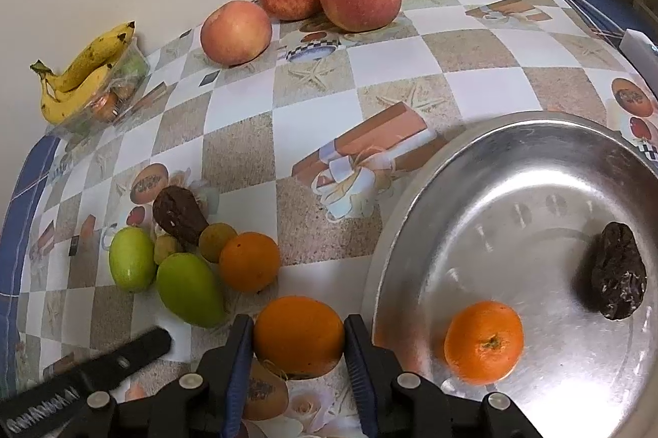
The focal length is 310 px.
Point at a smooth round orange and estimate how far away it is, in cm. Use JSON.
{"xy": [485, 335], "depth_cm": 10.8}
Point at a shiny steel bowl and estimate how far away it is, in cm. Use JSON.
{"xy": [502, 217], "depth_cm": 14.5}
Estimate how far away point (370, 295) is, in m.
0.133
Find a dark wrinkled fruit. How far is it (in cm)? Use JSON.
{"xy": [175, 208], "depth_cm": 20.4}
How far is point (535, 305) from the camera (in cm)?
12.6
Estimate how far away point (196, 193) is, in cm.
23.5
